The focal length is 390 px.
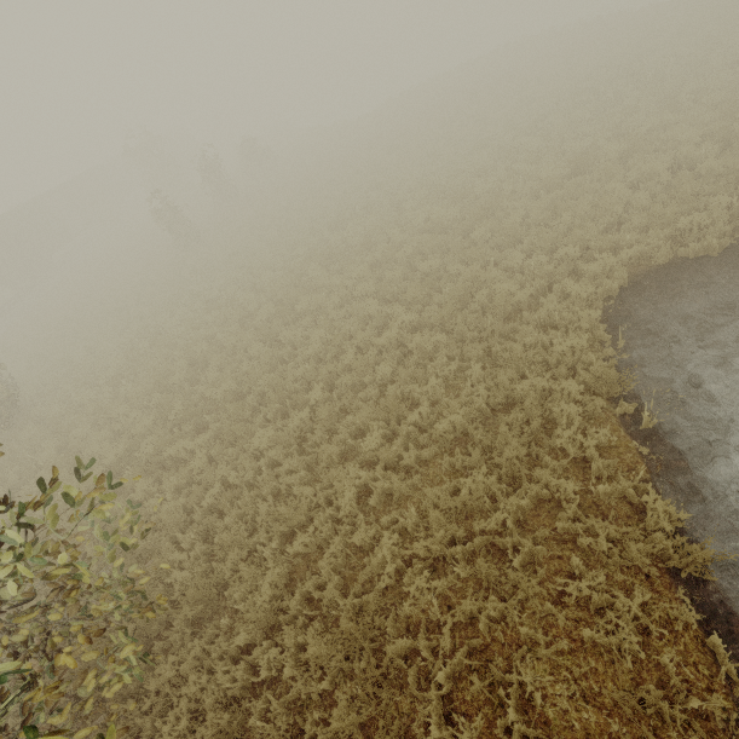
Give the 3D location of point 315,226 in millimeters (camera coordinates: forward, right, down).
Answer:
(18296, -2538, -6667)

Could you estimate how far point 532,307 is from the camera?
355 inches

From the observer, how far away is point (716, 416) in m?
5.83

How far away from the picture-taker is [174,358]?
549 inches

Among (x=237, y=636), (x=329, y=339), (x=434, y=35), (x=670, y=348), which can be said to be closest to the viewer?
(x=237, y=636)

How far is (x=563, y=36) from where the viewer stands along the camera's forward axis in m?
27.5

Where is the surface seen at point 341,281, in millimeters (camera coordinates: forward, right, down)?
(12979, -921, -2933)

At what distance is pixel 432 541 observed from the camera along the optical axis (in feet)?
17.8

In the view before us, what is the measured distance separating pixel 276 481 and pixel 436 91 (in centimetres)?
3335

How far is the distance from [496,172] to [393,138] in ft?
42.8

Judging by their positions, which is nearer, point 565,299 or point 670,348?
point 670,348

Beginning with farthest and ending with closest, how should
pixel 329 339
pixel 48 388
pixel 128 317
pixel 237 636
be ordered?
pixel 128 317
pixel 48 388
pixel 329 339
pixel 237 636

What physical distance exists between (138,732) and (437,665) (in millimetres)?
4588

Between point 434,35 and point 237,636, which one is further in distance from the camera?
point 434,35

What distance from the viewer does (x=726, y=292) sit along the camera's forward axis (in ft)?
24.1

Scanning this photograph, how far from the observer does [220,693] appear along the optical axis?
518 cm

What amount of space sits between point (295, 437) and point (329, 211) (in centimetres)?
1389

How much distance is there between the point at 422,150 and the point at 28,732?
22919 millimetres

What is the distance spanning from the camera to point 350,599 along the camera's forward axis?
5.55m

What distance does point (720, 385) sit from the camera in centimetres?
615
